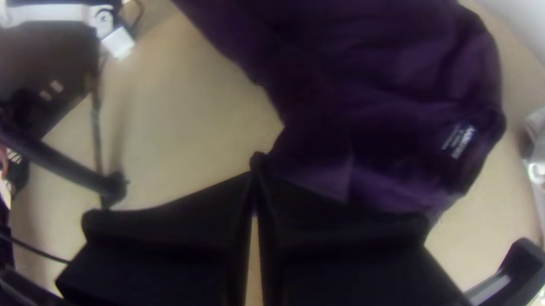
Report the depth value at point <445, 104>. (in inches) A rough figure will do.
9 inches
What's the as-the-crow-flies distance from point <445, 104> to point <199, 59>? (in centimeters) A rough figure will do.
37 centimeters
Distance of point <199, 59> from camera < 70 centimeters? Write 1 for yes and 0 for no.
1
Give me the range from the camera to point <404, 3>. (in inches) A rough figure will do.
12 inches
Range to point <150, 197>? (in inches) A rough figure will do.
12 inches
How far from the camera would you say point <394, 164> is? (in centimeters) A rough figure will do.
23 centimeters
